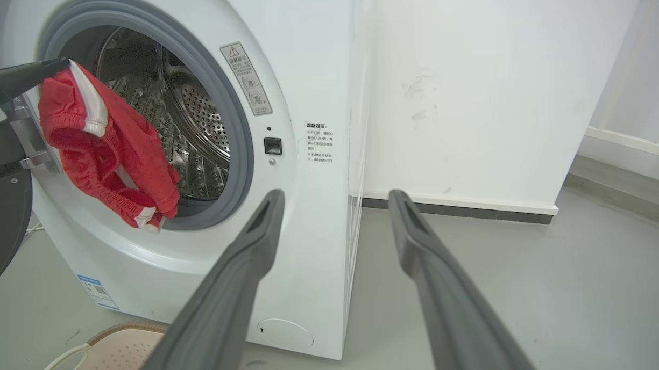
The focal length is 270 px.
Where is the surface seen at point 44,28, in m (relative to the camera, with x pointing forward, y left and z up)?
(0.318, 0.370, 0.204)

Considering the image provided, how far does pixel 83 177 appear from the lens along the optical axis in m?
0.301

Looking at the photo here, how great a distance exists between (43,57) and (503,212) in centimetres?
120.4

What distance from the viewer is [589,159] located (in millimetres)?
1235

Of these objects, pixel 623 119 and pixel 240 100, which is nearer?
pixel 240 100

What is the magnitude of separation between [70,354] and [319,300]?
0.415 meters

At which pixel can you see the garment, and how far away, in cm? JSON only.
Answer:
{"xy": [113, 153], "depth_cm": 31.5}

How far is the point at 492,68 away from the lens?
2.418 feet

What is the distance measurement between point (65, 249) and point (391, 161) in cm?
89.6

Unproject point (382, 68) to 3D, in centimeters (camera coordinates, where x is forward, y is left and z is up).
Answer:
(79.7, -15.9, 35.5)

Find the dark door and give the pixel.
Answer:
(5, 217)

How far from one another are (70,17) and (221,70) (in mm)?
206

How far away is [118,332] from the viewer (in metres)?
0.466

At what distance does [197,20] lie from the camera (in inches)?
10.98

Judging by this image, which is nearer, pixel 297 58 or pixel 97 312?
pixel 297 58

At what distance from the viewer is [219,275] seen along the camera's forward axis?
73 mm

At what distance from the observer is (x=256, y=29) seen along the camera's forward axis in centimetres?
25.6

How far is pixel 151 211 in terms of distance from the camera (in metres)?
0.361

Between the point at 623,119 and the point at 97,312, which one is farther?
the point at 623,119
